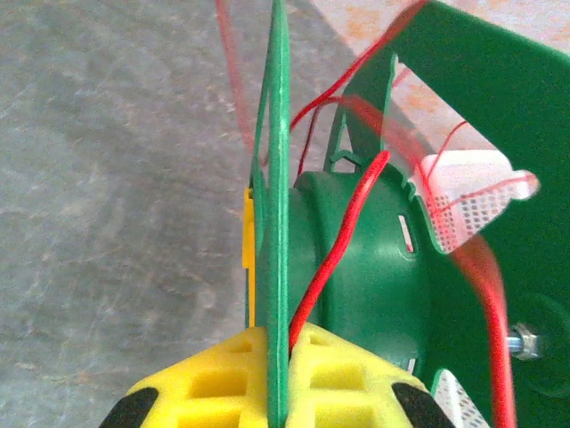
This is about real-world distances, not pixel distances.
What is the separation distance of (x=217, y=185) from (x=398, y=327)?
11.24 inches

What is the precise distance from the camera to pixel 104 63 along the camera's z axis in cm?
33.0

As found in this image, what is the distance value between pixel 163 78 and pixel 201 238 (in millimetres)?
170

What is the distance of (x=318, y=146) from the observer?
0.46 metres

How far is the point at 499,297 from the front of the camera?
9.6 cm

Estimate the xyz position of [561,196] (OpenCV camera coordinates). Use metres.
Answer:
(0.063, -0.004, 0.077)

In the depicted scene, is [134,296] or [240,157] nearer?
[134,296]

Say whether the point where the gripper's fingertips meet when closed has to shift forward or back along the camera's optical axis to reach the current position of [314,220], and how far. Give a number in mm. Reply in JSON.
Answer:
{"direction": "forward", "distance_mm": 43}

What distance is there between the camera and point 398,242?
13.4cm

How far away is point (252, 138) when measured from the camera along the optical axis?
0.41 metres

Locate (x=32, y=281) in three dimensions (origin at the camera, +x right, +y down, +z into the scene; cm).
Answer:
(-20.3, 5.4, 28.3)

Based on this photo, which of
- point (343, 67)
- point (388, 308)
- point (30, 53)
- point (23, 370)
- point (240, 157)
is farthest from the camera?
point (343, 67)

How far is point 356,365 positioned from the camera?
0.07 m

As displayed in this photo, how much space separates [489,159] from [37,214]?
540mm

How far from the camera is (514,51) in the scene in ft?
0.32

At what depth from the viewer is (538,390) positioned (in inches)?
3.29

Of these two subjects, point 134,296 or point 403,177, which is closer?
point 403,177

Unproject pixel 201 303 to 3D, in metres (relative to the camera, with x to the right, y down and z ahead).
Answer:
(-0.080, 0.090, 0.355)

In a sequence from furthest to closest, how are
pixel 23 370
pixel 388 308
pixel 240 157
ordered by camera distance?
pixel 240 157, pixel 23 370, pixel 388 308

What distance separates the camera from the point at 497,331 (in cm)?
9.3

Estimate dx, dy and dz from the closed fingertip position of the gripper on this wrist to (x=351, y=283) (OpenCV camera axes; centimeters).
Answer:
(2.4, -1.0, 3.0)

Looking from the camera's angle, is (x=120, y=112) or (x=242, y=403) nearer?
(x=242, y=403)

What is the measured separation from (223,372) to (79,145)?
308 mm

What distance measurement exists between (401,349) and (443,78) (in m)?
0.10

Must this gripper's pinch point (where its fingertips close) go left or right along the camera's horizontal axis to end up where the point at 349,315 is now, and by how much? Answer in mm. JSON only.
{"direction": "right", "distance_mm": 23}

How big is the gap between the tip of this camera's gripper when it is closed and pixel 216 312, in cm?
28.5

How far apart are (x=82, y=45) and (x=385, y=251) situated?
0.34 m
